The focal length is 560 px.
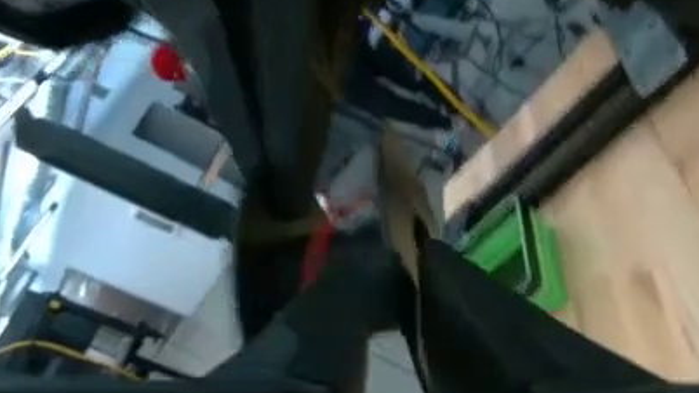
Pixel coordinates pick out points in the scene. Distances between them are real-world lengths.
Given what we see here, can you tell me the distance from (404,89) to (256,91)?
2.45 meters

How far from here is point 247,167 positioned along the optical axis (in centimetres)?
13.1

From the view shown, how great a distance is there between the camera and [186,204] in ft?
5.95

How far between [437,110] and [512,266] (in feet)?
6.86

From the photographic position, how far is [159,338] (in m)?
2.69

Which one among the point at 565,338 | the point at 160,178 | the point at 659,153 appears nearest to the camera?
the point at 565,338

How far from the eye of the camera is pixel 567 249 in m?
0.53

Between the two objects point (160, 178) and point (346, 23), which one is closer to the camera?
point (346, 23)

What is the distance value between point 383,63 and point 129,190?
119.7 centimetres

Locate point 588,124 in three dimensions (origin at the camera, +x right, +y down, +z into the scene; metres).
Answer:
(0.238, -0.073, 0.558)

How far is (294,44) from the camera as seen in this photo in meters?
0.13

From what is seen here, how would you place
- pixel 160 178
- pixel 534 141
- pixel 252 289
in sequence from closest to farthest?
pixel 252 289
pixel 534 141
pixel 160 178

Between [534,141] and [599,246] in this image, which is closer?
[599,246]

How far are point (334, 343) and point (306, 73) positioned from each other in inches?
3.02

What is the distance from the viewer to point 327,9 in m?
0.13

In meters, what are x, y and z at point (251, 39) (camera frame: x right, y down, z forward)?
(-0.024, -0.038, 0.134)

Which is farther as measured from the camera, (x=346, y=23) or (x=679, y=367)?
(x=679, y=367)

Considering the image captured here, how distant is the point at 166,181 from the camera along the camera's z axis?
1.80 meters

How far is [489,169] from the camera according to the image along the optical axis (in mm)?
715

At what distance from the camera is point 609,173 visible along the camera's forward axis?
51.8 centimetres

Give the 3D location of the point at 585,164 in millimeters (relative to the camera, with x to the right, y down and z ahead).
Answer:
(232, -32, 554)

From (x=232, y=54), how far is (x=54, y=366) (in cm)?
262.7
